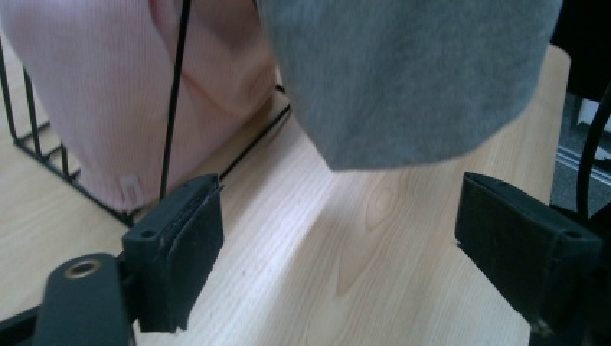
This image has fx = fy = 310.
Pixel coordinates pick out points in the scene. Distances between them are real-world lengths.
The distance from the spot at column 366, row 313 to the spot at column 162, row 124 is 17.8 centimetres.
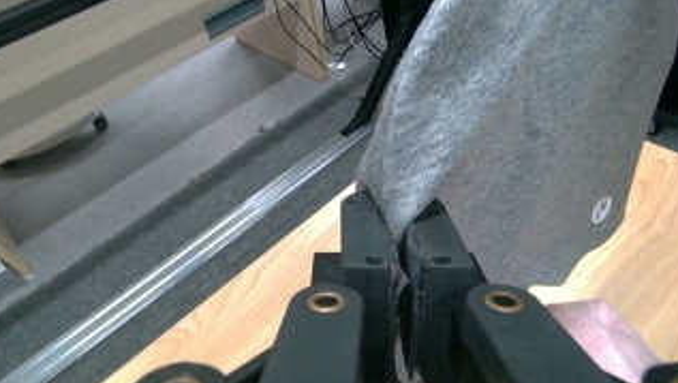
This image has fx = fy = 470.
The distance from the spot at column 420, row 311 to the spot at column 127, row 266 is 131.6 centimetres.
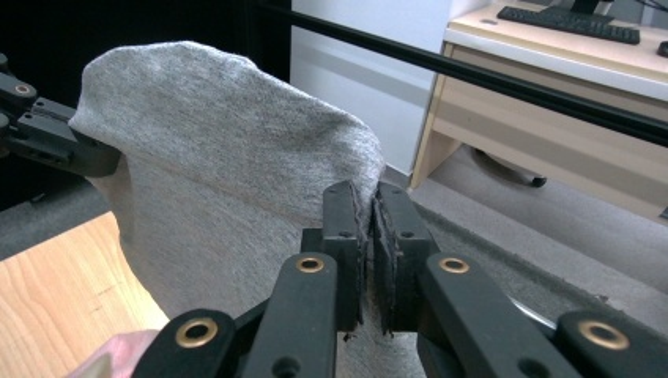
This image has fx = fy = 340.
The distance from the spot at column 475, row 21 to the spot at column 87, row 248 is 124.3 centimetres.
